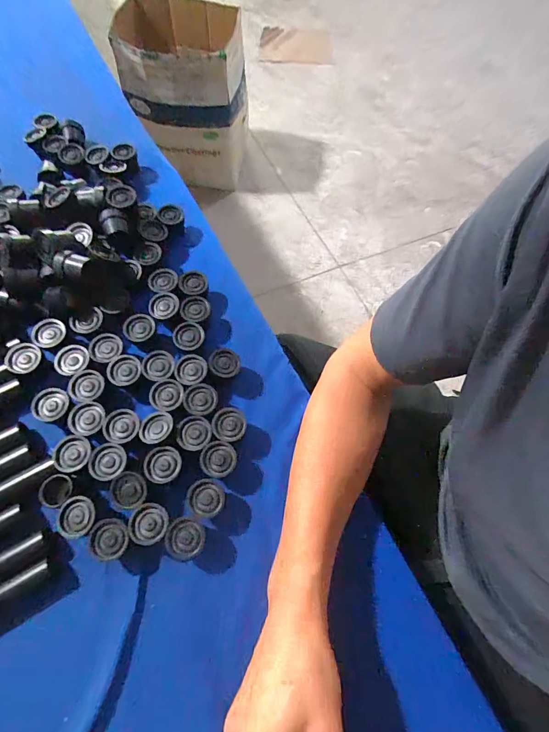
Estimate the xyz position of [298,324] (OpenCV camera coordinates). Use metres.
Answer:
(0.086, -0.152, 1.315)

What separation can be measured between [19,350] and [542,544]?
0.512m

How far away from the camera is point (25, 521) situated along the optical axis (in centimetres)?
33.7

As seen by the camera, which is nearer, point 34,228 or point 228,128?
point 34,228

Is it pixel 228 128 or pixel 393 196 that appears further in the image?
pixel 393 196

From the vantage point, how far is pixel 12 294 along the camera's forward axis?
406 millimetres

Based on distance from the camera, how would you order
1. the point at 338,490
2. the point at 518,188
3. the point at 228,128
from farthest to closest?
1. the point at 228,128
2. the point at 338,490
3. the point at 518,188

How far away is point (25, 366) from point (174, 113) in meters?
1.103

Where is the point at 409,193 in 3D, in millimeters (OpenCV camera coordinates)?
(580, -742, 1551)

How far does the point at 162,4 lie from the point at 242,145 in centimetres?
42.8

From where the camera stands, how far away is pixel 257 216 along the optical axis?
142.0 cm

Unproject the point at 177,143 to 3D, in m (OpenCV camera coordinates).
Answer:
(-0.333, -0.766, 1.240)

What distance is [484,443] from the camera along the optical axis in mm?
294

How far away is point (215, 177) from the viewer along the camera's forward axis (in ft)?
4.434

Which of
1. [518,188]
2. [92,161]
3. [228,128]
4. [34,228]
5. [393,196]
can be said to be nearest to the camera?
[518,188]

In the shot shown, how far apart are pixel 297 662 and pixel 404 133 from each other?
204.1 cm

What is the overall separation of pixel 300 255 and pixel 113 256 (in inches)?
39.94

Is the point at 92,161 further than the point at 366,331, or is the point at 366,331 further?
the point at 92,161

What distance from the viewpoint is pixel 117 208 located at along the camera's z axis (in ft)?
1.432

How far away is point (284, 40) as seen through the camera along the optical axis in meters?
1.778

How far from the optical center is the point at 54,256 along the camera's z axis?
38.9 centimetres

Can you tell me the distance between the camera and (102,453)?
35.3 cm

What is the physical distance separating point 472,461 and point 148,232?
44.2cm
